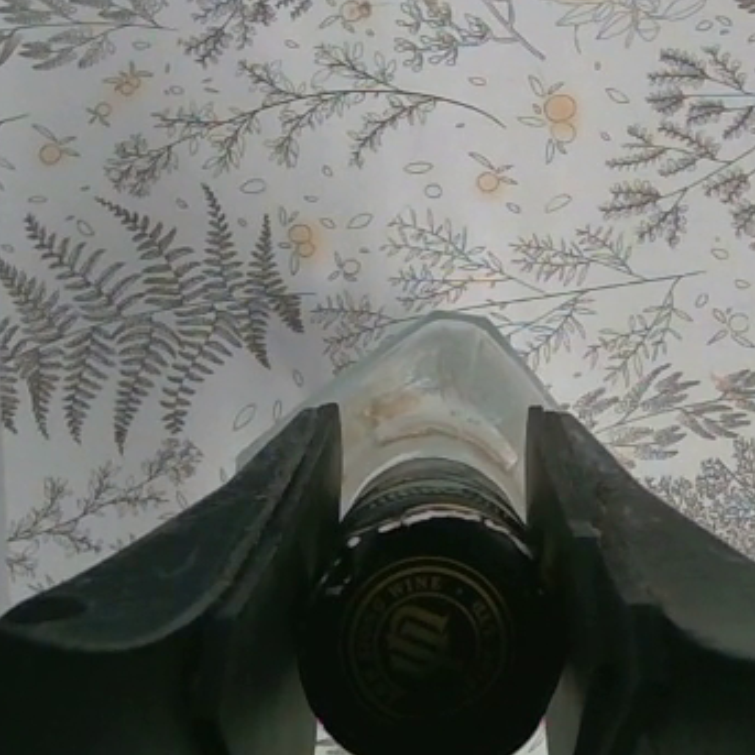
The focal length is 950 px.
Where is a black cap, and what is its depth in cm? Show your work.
Location: (432, 624)
Edges: (324, 578), (557, 672)
Size in pixels = sqrt((557 - 324)**2 + (672 - 578)**2) = 251 px
Actual size ~ 2.8 cm
Depth = focal length * actual size / size in pixels = 950 * 2.8 / 251 = 10.6 cm
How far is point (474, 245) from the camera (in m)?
0.384
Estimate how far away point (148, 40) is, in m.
0.385
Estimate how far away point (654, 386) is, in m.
0.383
